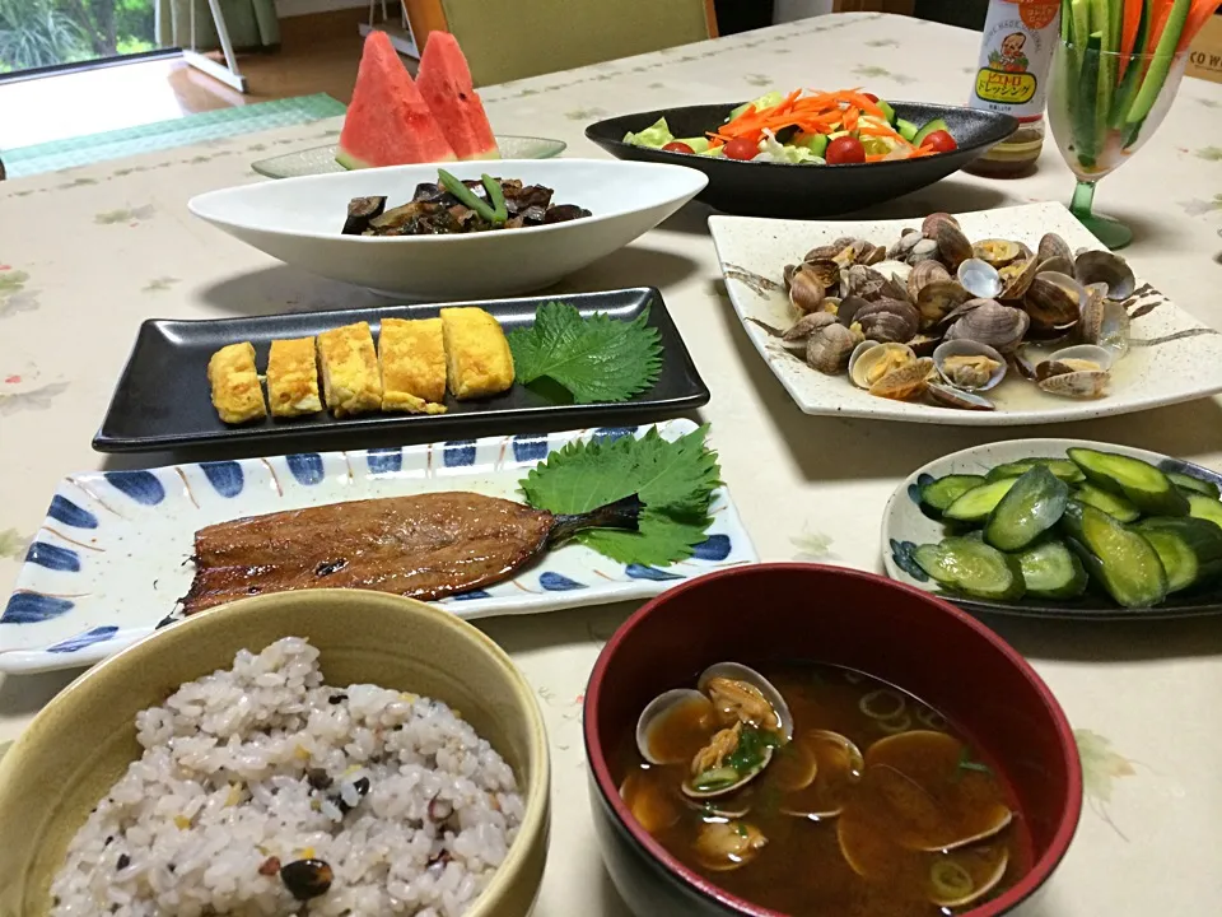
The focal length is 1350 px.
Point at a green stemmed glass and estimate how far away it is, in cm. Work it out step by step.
Position in the image: (1106, 117)
Endpoints: (1086, 227), (1119, 54)
Apparent size = sqrt((1119 - 1086)^2 + (227 - 54)^2) = 176 px
Physical size: about 10.3 cm
Depth = focal length * physical size / apparent size = 1350 * 10.3 / 176 = 79.0 cm
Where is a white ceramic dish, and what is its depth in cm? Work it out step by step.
Position in the image: (451, 259)
Endpoints: (195, 213), (707, 182)
Apparent size = sqrt((707 - 195)^2 + (213 - 182)^2) = 513 px
Physical size: about 29.4 cm
Depth = focal length * physical size / apparent size = 1350 * 29.4 / 513 = 77.4 cm
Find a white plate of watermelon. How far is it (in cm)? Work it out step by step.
Position in the image: (332, 164)
Endpoints: (251, 167), (567, 144)
Apparent size = sqrt((567 - 251)^2 + (167 - 144)^2) = 317 px
Physical size: about 21.3 cm
Depth = focal length * physical size / apparent size = 1350 * 21.3 / 317 = 90.7 cm
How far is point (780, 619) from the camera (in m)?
0.495
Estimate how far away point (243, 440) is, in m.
0.641
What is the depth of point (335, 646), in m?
0.473
